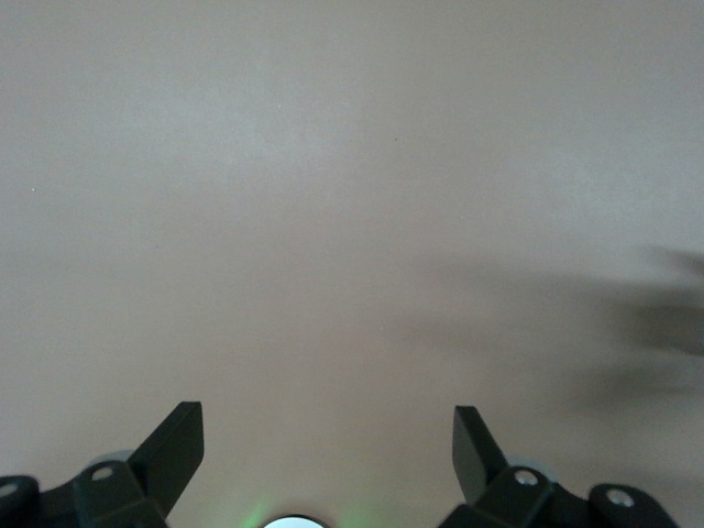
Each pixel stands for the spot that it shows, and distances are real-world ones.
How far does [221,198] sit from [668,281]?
2.152 ft

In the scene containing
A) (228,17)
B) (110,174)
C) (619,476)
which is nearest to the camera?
(228,17)

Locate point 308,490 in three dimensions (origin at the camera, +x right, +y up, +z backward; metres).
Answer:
(-0.076, -0.359, -0.687)

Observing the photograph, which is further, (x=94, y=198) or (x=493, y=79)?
(x=94, y=198)

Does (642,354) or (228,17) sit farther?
(642,354)

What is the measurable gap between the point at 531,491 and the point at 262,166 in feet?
1.868

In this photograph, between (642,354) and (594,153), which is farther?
(642,354)

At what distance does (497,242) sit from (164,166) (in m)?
0.491

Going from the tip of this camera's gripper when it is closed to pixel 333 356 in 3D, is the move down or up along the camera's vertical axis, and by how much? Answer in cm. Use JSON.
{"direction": "down", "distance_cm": 7.2}

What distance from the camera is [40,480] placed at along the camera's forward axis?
701 millimetres

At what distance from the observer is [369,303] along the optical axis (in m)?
0.632

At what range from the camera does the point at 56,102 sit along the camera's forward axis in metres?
0.600

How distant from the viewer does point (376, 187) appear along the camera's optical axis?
1.981 feet

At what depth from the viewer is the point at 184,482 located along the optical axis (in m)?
0.133

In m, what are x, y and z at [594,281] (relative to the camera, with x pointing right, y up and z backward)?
(0.347, -0.018, -0.614)

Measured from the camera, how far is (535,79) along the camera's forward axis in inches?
22.55

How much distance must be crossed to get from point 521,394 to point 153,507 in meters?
0.648

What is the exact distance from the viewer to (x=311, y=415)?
0.665m

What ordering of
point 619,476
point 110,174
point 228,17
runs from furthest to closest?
point 619,476, point 110,174, point 228,17

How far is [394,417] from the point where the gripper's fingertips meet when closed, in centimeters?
52.8

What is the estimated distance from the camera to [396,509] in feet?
2.252

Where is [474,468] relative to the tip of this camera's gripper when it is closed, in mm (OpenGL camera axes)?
(45, 3, 39)

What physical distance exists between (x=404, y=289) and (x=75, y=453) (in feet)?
1.962

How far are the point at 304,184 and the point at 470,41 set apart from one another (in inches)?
11.63

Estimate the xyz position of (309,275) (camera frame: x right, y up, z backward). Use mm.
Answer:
(-67, -10, -628)

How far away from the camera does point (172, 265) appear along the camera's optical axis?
63.3 centimetres

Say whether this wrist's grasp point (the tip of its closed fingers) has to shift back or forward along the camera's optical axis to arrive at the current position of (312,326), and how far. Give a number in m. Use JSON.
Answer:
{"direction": "forward", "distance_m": 0.476}
